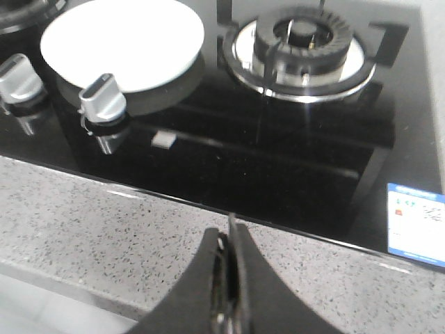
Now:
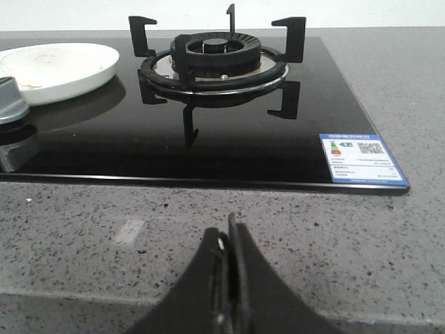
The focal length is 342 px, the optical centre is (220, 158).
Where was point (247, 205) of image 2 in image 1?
[308, 256]
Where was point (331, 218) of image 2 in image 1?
[377, 287]
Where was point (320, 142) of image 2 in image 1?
[386, 196]
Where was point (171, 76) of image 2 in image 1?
[251, 66]
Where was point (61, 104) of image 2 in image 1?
[150, 91]
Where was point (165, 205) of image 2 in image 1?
hidden
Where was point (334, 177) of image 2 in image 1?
[390, 245]
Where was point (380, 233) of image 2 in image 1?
[415, 312]
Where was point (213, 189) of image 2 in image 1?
[281, 231]
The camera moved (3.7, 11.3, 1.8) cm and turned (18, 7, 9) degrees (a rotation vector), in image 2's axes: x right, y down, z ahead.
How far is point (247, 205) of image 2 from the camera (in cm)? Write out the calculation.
In image 1: (308, 256)
Lens distortion: small
Without the rotation = (308, 256) rotated by (-18, -7, -9) degrees = (299, 368)
Parallax in y = 368 − 205 = 163 px
Pixels from centre = 368 − 158 = 210 px
Depth = (focal length × move down − pixels from centre × move ahead) ÷ parallax = (342 × 11.3 − 210 × 1.8) ÷ 163 = (3864.6 − 378) ÷ 163 = 3486.6 ÷ 163 = 21.4 cm
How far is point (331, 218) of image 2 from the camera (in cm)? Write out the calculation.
In image 1: (377, 287)
Lens distortion: small
Without the rotation = (377, 287) rotated by (-18, -7, -9) degrees = (380, 390)
Parallax in y = 390 − 218 = 172 px
Pixels from centre = 390 − 158 = 232 px
Depth = (focal length × move down − pixels from centre × move ahead) ÷ parallax = (342 × 11.3 − 232 × 1.8) ÷ 172 = (3864.6 − 417.6) ÷ 172 = 3447 ÷ 172 = 20.0 cm
